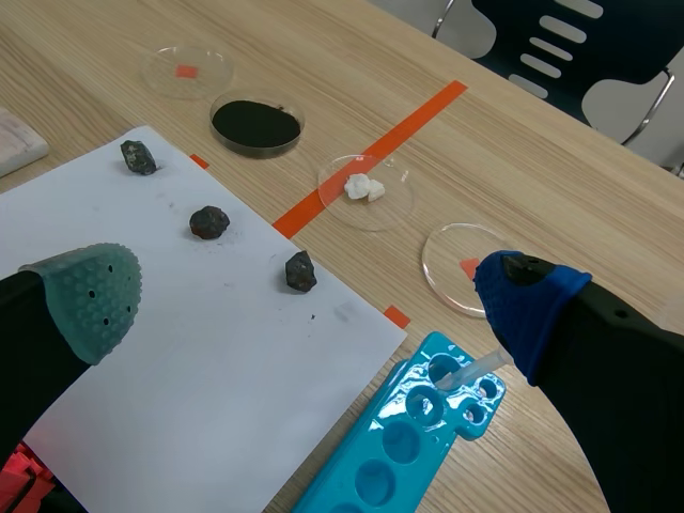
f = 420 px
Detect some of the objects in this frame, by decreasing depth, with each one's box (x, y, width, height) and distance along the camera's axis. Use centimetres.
- black chair: [472, 0, 212, 144]; 100.1 cm
- red plastic object: [175, 65, 24, 14]; 43.2 cm
- clear petri dish: [141, 45, 93, 54]; 42.9 cm
- clear petri dish: [209, 89, 96, 69]; 40.2 cm
- dish of black powder: [212, 100, 89, 49]; 40.1 cm
- clear petri dish: [318, 155, 97, 76]; 38.6 cm
- white rock: [368, 180, 18, 22]; 37.2 cm
- white rock: [344, 173, 27, 27]; 36.9 cm
- clear petri dish: [422, 223, 89, 94]; 36.3 cm
- red plastic object: [460, 259, 20, 22]; 35.9 cm
- dark grey rock: [121, 140, 37, 35]; 33.5 cm
- red plastic object: [385, 306, 25, 23]; 32.1 cm
- dark grey rock: [189, 205, 41, 34]; 31.4 cm
- dark grey rock: [285, 251, 32, 42]; 30.7 cm
- white paper sheet: [0, 127, 405, 386]; 27.0 cm

